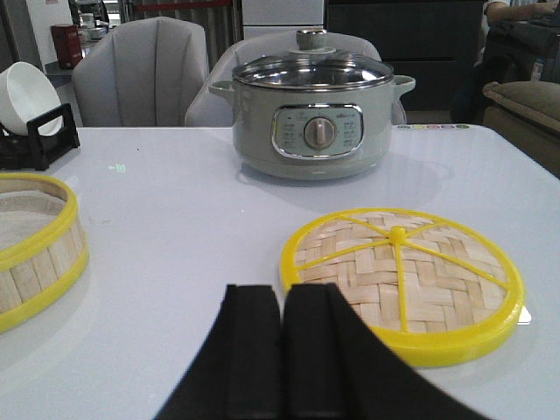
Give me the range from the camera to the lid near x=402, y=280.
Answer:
I'd say 360 mm.
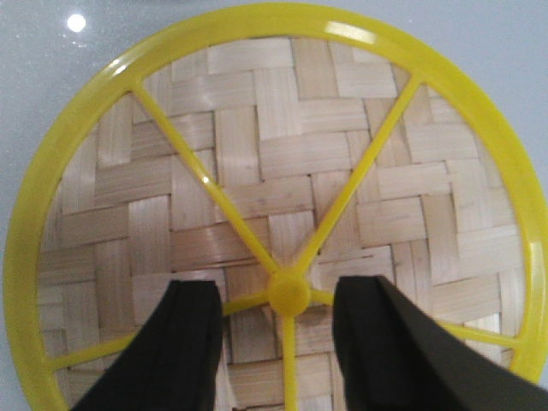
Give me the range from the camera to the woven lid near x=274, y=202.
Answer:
I'd say 149 mm.
